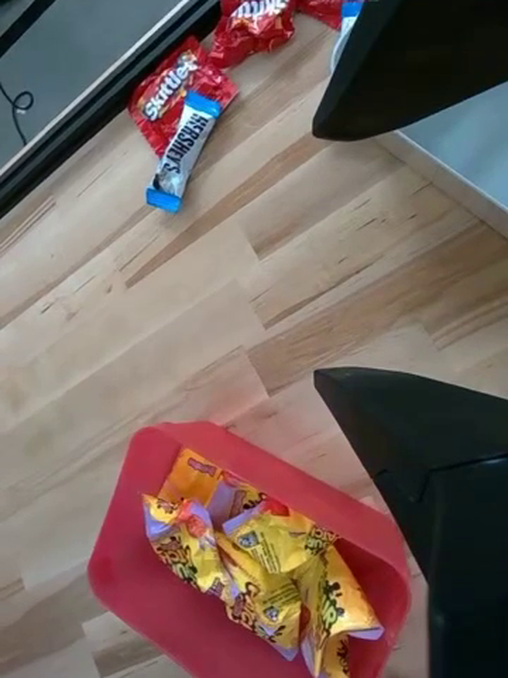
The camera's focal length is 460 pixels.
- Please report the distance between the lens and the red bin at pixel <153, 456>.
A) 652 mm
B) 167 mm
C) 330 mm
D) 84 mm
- C
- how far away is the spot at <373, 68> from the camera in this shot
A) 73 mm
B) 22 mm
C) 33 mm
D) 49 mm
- A
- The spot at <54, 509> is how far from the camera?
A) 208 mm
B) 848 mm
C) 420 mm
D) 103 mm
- C
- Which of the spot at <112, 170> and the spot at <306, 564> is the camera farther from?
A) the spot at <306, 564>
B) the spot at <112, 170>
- B
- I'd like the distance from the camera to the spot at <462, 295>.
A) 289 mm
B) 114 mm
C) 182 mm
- A
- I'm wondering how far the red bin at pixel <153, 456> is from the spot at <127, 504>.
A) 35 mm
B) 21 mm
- A
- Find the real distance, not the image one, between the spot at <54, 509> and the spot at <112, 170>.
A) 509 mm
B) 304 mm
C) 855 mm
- B
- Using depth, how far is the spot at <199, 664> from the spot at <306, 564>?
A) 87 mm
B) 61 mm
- A
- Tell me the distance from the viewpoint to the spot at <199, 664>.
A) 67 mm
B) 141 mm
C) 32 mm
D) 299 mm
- D
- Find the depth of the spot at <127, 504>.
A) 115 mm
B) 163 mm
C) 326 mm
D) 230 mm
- C
